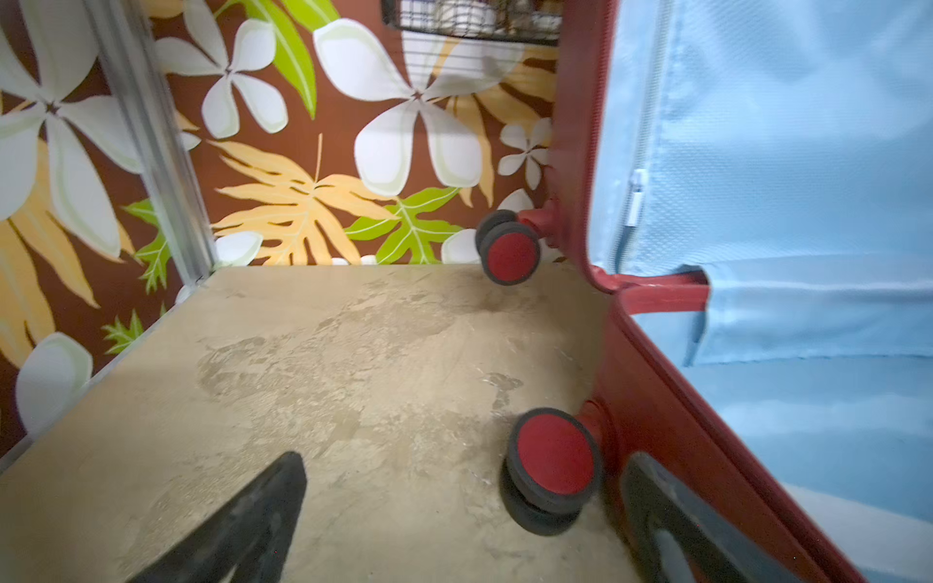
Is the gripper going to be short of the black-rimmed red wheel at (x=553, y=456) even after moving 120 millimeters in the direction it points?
no
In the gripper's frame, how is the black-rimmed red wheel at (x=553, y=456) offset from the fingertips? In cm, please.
right: 5.4 centimeters, down: 8.4 centimeters, forward: 6.9 centimeters
